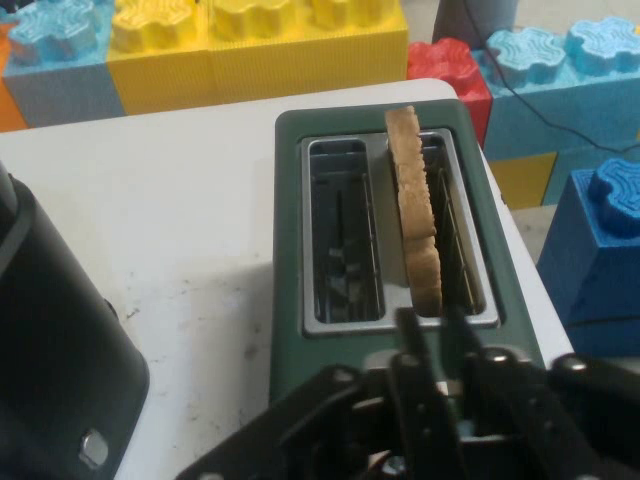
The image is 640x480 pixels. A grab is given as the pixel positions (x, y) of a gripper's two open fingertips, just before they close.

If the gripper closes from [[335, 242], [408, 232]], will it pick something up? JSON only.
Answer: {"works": false, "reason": "finger_hits_object"}

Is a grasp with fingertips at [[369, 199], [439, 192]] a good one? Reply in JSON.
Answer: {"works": true}

